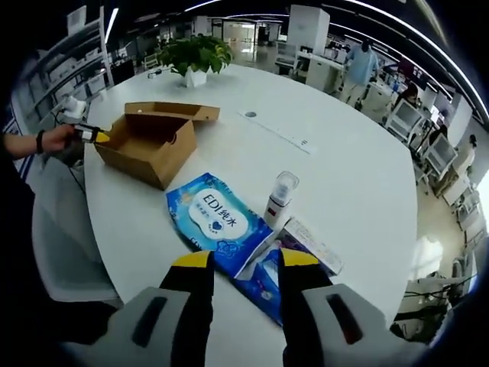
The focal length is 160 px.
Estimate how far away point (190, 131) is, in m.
0.356
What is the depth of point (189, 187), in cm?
28.6
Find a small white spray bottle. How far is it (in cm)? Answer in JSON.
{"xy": [286, 183], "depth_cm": 20.4}
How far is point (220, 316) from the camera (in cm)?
18.7
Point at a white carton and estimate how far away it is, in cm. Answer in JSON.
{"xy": [294, 236], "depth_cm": 21.7}
